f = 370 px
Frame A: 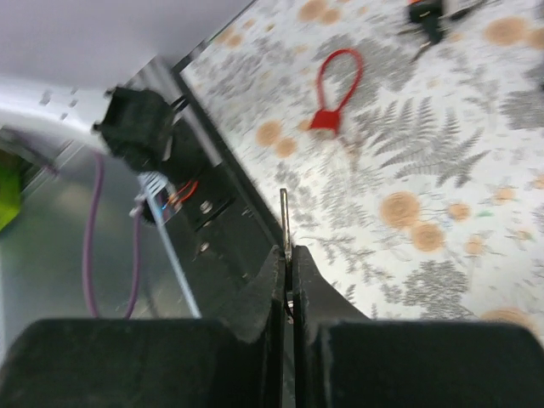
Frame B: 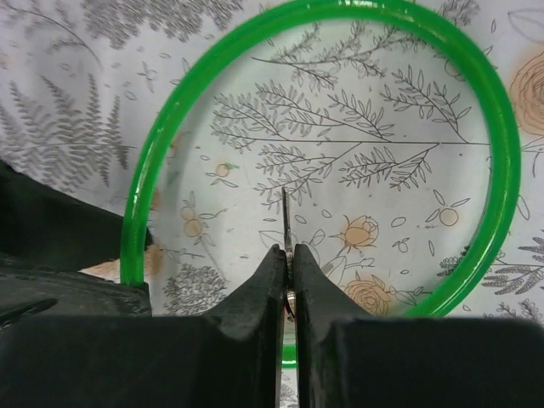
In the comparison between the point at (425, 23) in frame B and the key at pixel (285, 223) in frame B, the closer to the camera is the point at (425, 23) in frame B.
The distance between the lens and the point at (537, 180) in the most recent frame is 17.2 cm.
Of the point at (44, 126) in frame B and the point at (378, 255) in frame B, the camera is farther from the point at (44, 126) in frame B.
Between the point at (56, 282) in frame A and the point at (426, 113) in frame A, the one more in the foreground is the point at (426, 113) in frame A.
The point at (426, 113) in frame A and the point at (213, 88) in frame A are 34.3 cm apart.
